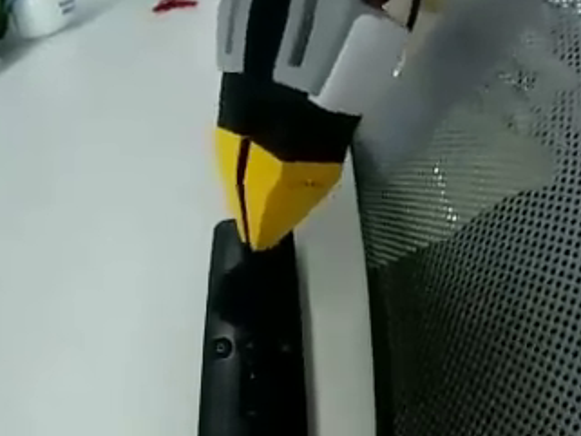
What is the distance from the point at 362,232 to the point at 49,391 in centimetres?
17.1

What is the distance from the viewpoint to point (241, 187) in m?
0.144

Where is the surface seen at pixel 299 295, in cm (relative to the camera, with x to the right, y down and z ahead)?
(0.4, 3.4, 16.3)

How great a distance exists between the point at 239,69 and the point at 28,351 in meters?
0.148

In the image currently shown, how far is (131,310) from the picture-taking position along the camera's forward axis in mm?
155

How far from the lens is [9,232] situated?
0.599 ft

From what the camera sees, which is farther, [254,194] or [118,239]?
[118,239]

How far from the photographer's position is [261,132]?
123 mm

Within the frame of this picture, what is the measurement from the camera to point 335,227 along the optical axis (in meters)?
0.197

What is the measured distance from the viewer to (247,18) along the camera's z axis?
11.8cm

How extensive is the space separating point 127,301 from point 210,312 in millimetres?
41

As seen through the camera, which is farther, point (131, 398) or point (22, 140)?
point (22, 140)

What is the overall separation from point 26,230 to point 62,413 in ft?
0.386

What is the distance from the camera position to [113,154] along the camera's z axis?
0.777 feet

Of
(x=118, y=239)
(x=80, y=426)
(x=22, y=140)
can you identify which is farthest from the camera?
(x=22, y=140)

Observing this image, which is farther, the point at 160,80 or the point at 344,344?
the point at 160,80

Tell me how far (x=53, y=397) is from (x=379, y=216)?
181 millimetres

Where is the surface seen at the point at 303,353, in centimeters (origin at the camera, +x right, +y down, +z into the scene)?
(0.6, 5.4, 14.5)

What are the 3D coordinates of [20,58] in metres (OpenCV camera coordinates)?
(-0.372, -0.247, 0.413)

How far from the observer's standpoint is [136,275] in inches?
6.64

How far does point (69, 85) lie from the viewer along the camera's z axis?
32.3 cm

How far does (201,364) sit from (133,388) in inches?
1.17

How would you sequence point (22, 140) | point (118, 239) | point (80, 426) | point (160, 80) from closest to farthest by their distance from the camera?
point (80, 426) < point (118, 239) < point (22, 140) < point (160, 80)
